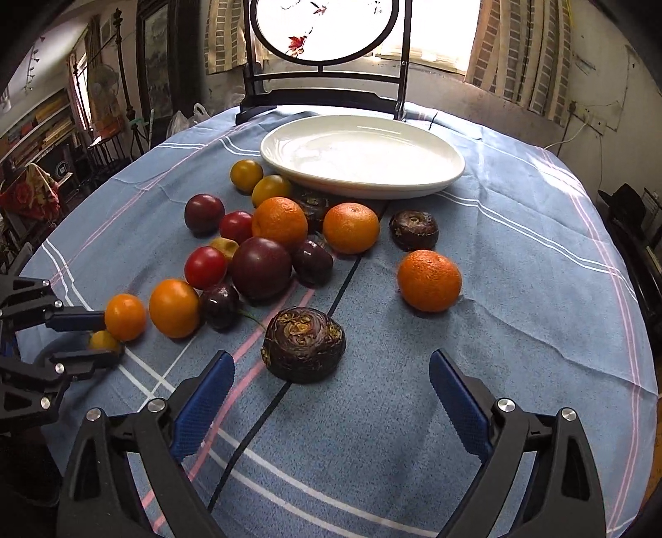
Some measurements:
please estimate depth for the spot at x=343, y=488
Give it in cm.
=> approximately 9.5 centimetres
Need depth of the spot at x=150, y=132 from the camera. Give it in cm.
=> approximately 120.8 centimetres
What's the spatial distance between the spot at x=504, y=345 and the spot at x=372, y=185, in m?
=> approximately 0.161 metres
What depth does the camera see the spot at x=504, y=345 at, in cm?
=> approximately 14.4 centimetres
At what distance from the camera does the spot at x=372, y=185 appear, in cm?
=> approximately 20.0 centimetres
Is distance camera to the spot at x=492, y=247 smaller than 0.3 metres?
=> yes
